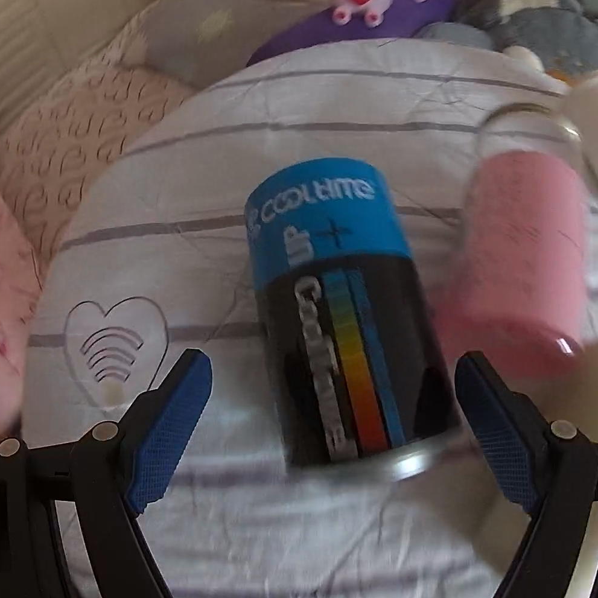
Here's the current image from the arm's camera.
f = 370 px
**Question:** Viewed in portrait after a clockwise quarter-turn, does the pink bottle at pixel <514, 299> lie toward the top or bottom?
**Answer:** bottom

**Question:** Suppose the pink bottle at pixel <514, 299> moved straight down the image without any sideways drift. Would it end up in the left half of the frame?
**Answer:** no

